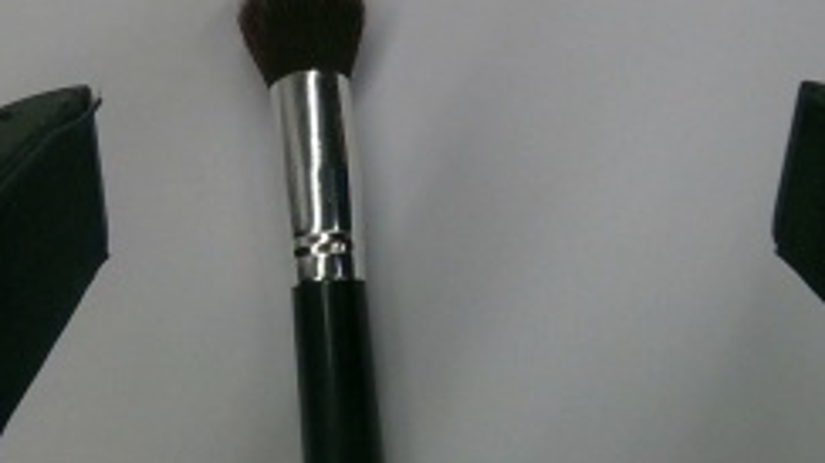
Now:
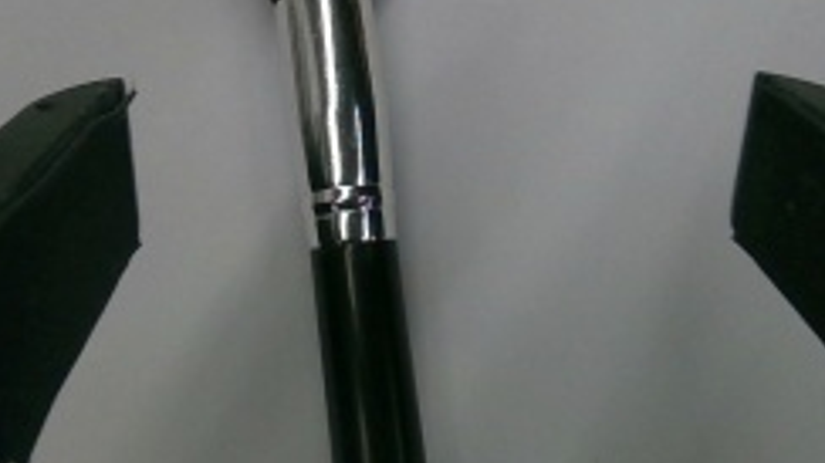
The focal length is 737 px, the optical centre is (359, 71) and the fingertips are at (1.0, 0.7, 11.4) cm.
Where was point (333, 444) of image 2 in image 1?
out of view
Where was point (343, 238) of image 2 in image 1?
[319, 277]
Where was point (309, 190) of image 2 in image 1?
[292, 238]
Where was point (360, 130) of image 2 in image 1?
[335, 187]
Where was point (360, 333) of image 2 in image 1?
[330, 359]
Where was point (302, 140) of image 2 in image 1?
[288, 197]
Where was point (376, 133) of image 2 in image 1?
[350, 191]
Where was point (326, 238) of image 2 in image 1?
[304, 277]
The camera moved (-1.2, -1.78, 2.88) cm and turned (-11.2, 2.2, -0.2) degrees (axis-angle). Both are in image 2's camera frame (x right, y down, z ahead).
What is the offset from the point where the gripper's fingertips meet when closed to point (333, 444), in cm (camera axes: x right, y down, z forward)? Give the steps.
Match in image 1: out of view, so can't triangulate
Depth ≈ 13.0 cm
Right of the camera = (x - centre x) * depth / focal length = (333 - 359) * 13.0 / 737 = -0.5 cm
Down from the camera = (y - centre y) * depth / focal length = (444 - 71) * 13.0 / 737 = 6.6 cm
From the fingertips = (right, down, depth) - fingertips = (-0.5, 6.6, 13.0) - (1.0, 0.7, 11.4) = (-1.5, 5.9, 1.6) cm
Would the fingertips close on that exact spot? no
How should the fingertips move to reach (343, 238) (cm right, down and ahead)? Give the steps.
Match in image 1: (319, 277)
Lens distortion: small
Corrected for the turn = (319, 277) rotated by (11.2, -2.2, 0.2) degrees = (292, 128)
Parallax in y = 128 - 238 = -110 px
Pixels from centre = 128 - 71 = 57 px
Depth = (focal length * move down - pixels from centre * move ahead) / parallax = (737 * (-1.78) - 57 * 2.88) / (-110) = (-1311.86 - 164.16) / (-110) = -1476.02 / (-110) = 13.4 cm
Right of the camera = (x - centre x) * depth / focal length = (343 - 359) * 13.4 / 737 = -0.3 cm
Down from the camera = (y - centre y) * depth / focal length = (238 - 71) * 13.4 / 737 = 3.0 cm
From the fingertips = (right, down, depth) - fingertips = (-0.3, 3.0, 13.4) - (1.0, 0.7, 11.4) = (-1.3, 2.3, 2.0) cm
Would the fingertips close on that exact spot? no
